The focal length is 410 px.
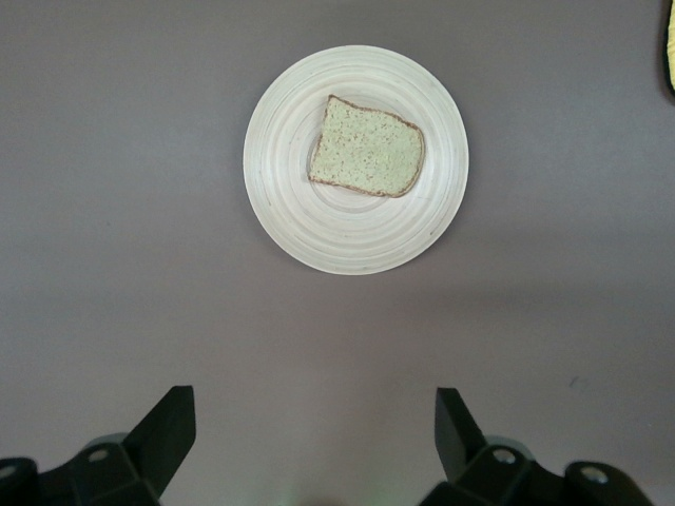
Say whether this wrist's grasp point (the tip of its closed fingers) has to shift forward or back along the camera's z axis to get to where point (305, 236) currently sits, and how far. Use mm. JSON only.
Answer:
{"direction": "forward", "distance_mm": 415}

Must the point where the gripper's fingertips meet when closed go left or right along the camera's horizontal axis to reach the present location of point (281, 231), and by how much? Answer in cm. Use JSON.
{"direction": "left", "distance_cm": 7.4}

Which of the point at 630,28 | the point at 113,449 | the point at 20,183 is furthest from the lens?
the point at 20,183

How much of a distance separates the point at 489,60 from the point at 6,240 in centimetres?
76.9

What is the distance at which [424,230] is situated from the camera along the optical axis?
0.56 m

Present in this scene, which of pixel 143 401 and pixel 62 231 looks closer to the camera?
pixel 62 231

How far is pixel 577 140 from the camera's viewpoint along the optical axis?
562mm

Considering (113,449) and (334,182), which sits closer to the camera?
(113,449)

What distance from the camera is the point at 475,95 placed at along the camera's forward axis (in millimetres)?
561

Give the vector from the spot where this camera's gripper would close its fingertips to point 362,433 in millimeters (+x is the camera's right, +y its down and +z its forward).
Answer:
(45, 222, 492)

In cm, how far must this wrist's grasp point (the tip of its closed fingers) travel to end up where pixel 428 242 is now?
41.8

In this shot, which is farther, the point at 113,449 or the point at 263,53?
the point at 263,53

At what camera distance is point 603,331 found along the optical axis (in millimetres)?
604

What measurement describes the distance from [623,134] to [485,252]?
0.24m

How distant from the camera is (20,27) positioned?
57.8 cm

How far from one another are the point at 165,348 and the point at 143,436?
587 millimetres

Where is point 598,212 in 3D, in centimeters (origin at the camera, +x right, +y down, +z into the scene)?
(36.6, -6.4, 57.6)

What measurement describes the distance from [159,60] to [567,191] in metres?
0.61

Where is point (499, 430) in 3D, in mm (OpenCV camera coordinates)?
(250, 274, 641)

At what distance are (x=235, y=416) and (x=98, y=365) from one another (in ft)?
0.79

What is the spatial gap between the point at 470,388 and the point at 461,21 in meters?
0.53

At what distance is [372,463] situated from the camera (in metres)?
0.66

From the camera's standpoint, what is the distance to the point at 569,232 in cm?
58.3

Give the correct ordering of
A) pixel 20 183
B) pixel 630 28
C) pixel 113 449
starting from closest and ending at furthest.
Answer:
1. pixel 113 449
2. pixel 630 28
3. pixel 20 183

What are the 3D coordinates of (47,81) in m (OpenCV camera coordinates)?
(-0.425, -0.255, 0.588)

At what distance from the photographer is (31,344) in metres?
0.66

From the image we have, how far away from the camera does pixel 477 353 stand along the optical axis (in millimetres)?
622
